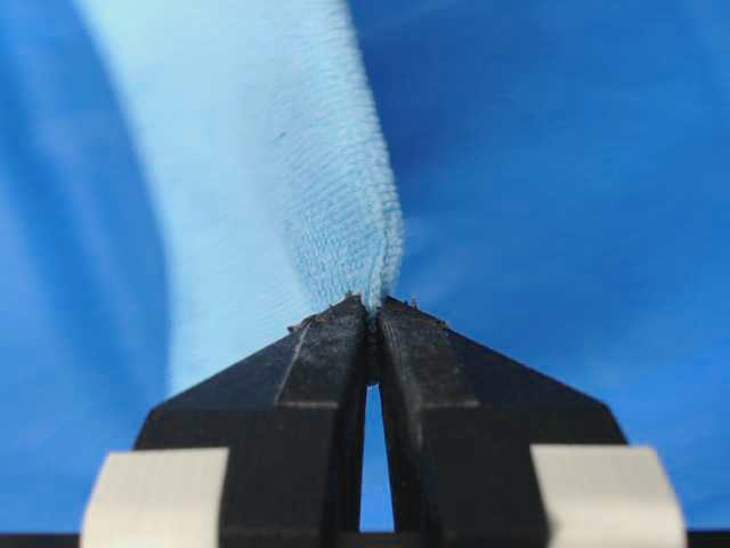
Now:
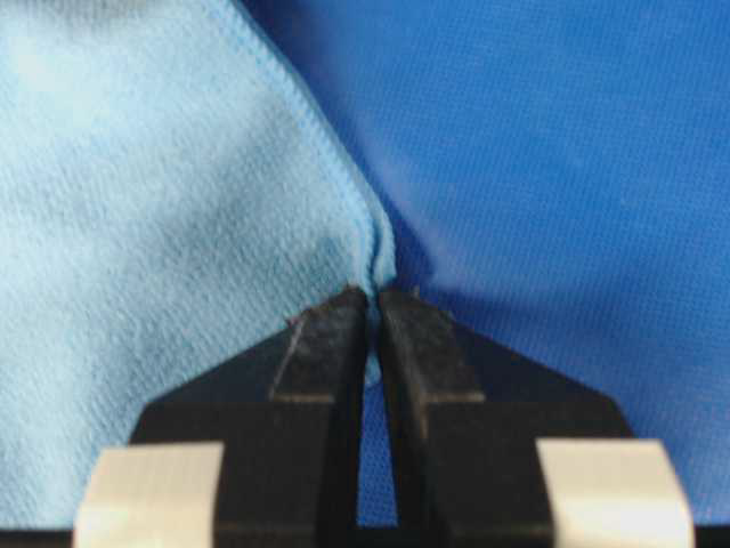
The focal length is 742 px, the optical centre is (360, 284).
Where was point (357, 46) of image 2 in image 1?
out of view
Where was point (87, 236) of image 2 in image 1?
out of view
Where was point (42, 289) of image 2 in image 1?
out of view
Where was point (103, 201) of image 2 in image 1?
out of view
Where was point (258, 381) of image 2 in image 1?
on the gripper
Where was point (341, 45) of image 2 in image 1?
out of view
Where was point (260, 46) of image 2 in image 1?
out of view
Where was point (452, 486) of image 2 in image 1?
on the gripper
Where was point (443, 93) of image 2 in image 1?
out of view
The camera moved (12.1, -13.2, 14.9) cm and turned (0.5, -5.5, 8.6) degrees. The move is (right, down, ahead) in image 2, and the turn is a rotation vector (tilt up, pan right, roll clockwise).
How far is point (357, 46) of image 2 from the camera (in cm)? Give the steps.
Match in image 1: out of view, so can't triangulate
Estimated depth: about 15.6 cm
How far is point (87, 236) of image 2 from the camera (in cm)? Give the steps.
Match in image 1: out of view, so can't triangulate
Estimated depth: about 16.8 cm
